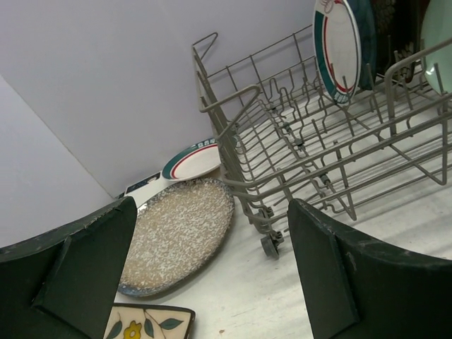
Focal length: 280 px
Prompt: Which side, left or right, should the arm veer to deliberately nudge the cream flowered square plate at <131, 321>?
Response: left

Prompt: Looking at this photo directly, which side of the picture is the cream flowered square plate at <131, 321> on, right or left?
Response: left

